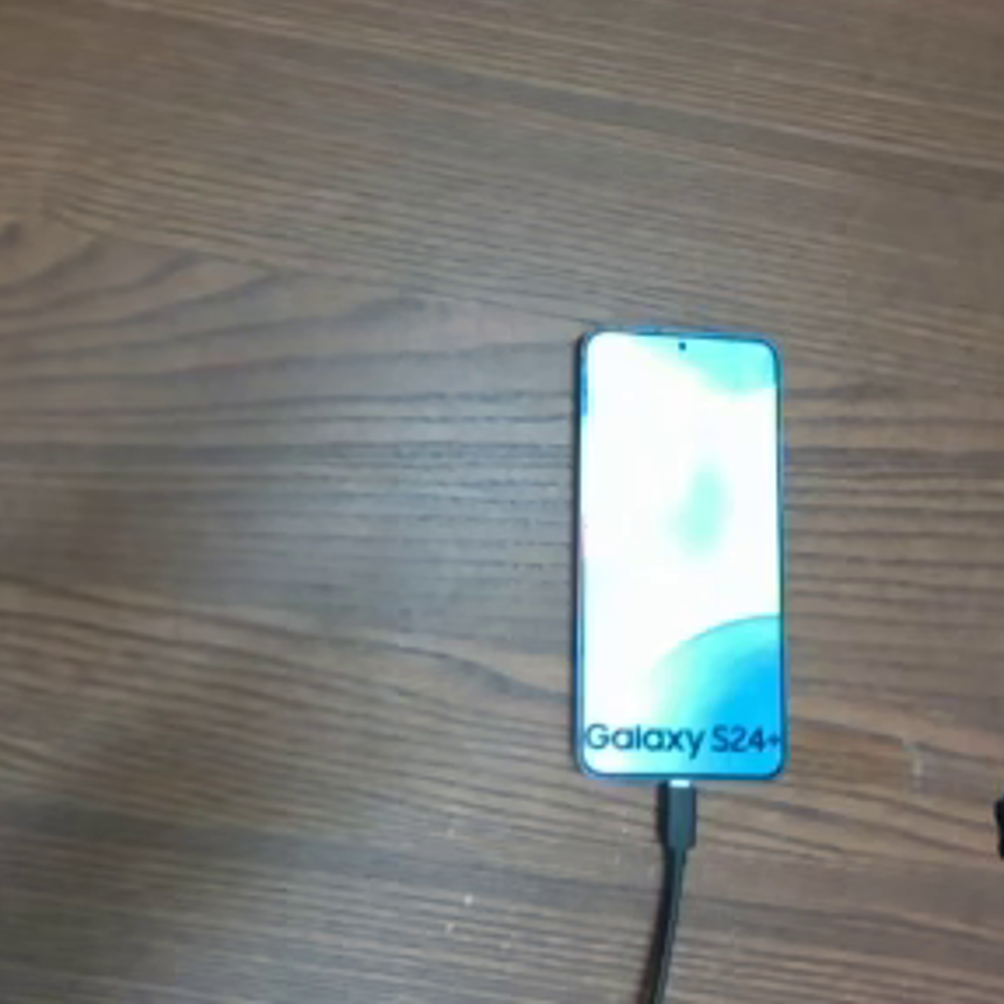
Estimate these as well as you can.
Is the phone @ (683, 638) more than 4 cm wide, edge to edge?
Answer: yes
